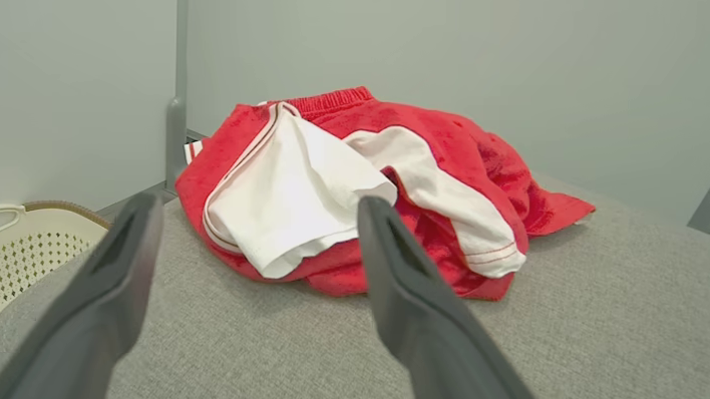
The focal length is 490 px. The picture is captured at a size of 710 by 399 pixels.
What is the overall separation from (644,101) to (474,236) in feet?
1.97

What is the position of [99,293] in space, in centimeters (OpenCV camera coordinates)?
(-3.9, 1.5, 7.0)

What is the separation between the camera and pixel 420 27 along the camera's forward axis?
0.86 m

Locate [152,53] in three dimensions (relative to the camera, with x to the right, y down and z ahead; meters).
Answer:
(-0.321, -0.238, 0.741)

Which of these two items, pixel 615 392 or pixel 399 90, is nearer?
pixel 615 392

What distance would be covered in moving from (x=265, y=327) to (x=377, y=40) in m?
0.71

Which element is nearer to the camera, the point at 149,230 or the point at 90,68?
the point at 149,230

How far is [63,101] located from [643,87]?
0.83m

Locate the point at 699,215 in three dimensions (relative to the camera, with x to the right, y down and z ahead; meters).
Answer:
(0.493, 0.021, 0.824)

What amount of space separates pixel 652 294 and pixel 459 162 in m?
0.17

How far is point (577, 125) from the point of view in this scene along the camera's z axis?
836mm

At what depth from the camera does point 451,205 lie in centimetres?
32.0

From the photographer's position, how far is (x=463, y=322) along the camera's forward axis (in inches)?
3.11

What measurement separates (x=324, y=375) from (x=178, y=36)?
2.303 feet

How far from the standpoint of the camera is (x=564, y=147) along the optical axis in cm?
85.4

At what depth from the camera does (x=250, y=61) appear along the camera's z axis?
3.305 feet

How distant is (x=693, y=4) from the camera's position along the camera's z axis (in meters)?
0.72

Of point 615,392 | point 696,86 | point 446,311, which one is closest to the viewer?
point 446,311

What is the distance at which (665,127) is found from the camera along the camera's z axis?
2.604 feet

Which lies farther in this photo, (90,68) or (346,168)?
(90,68)

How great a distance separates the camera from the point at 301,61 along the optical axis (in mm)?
963

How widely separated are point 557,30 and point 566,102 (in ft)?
0.36

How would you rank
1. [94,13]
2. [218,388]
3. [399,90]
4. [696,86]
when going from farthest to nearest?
1. [399,90]
2. [696,86]
3. [94,13]
4. [218,388]
